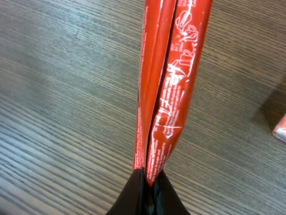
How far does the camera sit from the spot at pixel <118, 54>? 21.1 cm
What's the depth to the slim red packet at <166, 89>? 7.6 cm
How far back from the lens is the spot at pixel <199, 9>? 7.0 cm
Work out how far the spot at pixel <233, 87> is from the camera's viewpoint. 19.1 cm
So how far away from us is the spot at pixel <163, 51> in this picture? 7.4 cm
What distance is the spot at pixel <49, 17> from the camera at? 22.5 cm
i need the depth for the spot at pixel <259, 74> 18.6 cm
